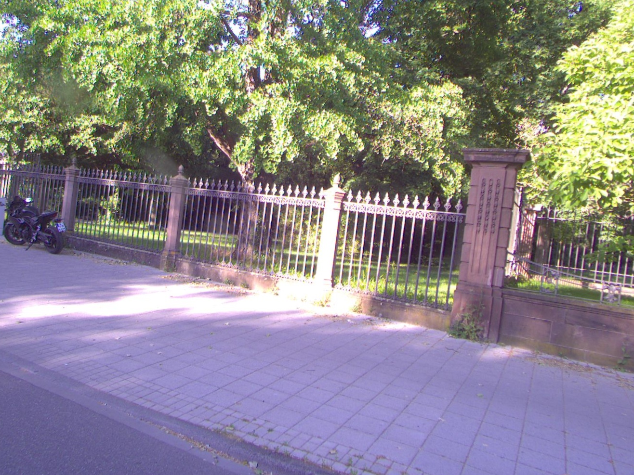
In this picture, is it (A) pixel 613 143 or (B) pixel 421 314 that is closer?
(A) pixel 613 143

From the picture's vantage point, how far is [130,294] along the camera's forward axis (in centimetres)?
755

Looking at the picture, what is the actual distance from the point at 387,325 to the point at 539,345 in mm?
2104

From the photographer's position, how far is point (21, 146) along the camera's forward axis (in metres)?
17.6

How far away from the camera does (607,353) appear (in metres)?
6.63

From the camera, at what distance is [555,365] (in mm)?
6331

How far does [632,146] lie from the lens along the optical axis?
5.44 metres

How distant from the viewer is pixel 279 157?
9608mm

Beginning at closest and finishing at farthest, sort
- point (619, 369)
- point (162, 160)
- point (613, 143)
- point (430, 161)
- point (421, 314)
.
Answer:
point (613, 143) < point (619, 369) < point (421, 314) < point (430, 161) < point (162, 160)

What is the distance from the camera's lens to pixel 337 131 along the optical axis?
881 cm

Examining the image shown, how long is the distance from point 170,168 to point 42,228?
63.1 ft

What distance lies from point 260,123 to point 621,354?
23.3 feet

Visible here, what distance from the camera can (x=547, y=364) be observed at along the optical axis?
6360 millimetres

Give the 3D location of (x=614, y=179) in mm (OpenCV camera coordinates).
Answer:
(3178, -602, 5427)

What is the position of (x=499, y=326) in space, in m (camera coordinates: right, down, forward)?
(2.59, 1.23, 7.10)

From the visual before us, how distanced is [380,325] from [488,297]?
5.26 feet

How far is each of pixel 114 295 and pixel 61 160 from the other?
1258 inches

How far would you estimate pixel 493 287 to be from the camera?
7.19 metres

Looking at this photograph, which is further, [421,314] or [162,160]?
[162,160]

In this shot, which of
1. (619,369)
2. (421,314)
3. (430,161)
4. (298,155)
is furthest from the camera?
(430,161)

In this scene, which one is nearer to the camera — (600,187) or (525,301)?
(600,187)

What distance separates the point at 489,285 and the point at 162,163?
2522 cm

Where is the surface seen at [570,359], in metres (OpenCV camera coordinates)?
(3.41, 1.60, 6.79)
